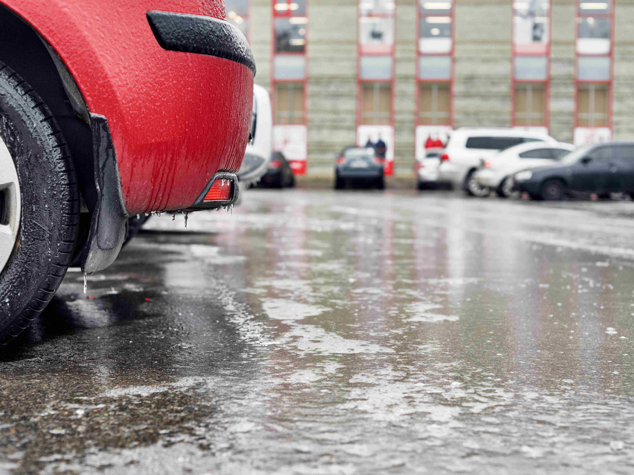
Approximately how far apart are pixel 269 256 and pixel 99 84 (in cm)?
499

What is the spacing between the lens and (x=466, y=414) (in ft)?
9.85

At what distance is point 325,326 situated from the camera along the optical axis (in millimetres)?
4676

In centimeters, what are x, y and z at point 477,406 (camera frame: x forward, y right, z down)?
(310, 53, 56)

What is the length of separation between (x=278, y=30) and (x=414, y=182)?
822 centimetres

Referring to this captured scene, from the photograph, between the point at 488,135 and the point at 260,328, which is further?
the point at 488,135

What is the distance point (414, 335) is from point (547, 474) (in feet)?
6.68

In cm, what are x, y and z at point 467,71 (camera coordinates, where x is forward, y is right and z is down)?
(3672, 591, -649)

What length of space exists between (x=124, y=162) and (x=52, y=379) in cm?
84

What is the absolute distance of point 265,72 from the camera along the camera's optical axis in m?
37.3

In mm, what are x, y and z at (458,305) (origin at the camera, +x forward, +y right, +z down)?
(5495, 831, 397)

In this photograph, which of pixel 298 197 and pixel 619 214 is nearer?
pixel 619 214

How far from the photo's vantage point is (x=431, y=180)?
1091 inches

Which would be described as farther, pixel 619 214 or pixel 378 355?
pixel 619 214

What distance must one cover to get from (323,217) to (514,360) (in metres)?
10.8

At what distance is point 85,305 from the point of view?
17.5 ft

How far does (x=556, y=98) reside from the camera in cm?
3653

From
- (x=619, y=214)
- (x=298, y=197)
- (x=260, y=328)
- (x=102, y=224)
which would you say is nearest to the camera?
(x=102, y=224)

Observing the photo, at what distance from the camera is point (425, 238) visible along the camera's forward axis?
1069 centimetres

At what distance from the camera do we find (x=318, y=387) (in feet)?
11.0

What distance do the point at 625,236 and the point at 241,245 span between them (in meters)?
4.76

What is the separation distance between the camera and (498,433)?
2.79m

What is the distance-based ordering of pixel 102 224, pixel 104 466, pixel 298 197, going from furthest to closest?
pixel 298 197 > pixel 102 224 > pixel 104 466
